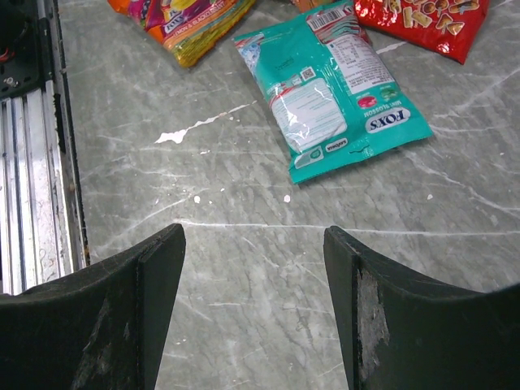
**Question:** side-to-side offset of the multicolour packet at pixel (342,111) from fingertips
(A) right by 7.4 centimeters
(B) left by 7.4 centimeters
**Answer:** (A)

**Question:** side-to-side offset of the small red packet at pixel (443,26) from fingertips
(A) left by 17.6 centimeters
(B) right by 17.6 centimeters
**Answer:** (B)

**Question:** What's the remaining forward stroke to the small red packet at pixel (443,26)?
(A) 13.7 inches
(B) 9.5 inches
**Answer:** (B)

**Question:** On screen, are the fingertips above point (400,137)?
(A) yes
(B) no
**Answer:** (B)

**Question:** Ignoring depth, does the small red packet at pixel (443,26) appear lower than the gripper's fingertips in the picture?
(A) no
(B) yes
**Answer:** (A)

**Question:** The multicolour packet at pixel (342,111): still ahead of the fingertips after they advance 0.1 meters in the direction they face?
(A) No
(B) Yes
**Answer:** (B)

